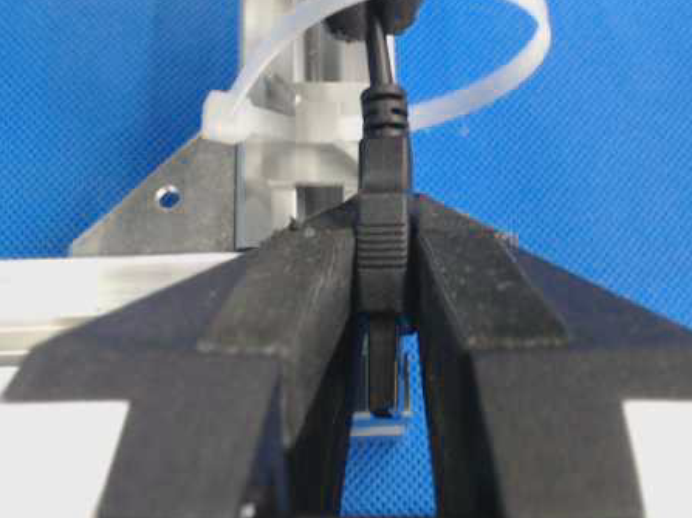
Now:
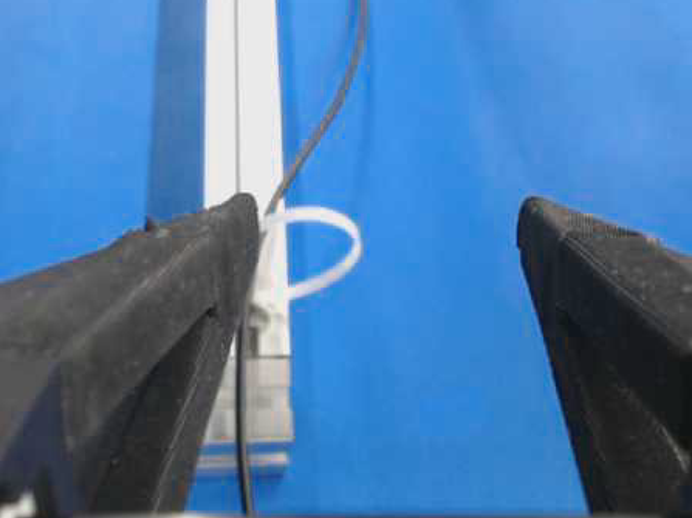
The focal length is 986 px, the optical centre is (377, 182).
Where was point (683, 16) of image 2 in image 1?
out of view
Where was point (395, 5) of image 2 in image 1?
out of view
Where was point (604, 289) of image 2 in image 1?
on the gripper
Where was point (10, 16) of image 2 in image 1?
out of view
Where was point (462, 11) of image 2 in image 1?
out of view
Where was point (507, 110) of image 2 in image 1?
out of view
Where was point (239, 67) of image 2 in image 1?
out of view
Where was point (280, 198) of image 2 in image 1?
out of view
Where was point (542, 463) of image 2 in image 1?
out of view
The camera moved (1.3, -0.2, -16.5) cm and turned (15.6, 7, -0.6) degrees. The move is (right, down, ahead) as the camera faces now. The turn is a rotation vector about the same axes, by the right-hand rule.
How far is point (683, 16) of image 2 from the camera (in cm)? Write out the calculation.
Match in image 1: out of view, so can't triangulate
Depth by eye ≈ 51.8 cm
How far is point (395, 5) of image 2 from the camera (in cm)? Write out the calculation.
Match in image 1: out of view, so can't triangulate
Depth by eye ≈ 48.5 cm
